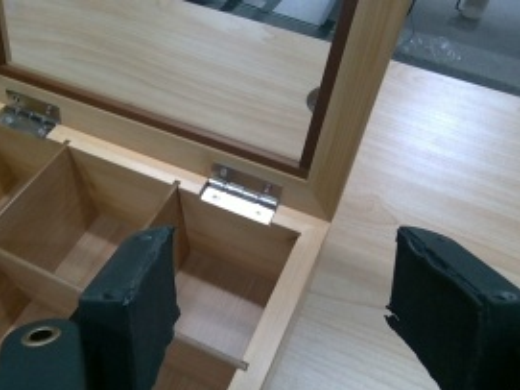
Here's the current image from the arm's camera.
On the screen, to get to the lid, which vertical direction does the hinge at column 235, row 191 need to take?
up
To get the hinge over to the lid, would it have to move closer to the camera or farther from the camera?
farther
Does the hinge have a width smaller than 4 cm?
yes
